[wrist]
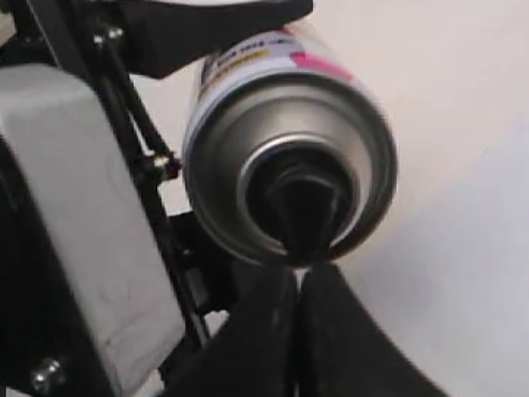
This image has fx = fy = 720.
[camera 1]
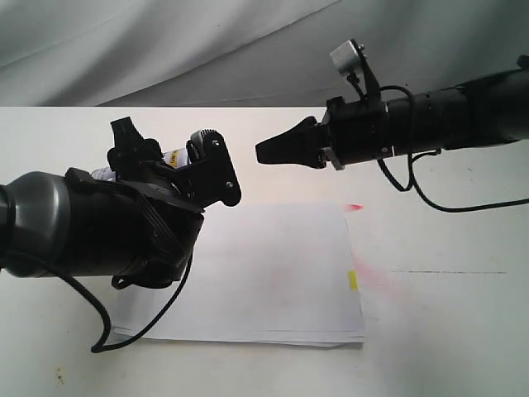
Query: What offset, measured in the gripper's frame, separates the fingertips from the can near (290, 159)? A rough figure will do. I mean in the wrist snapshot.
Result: left: 0 cm / up: 1 cm / forward: 6 cm
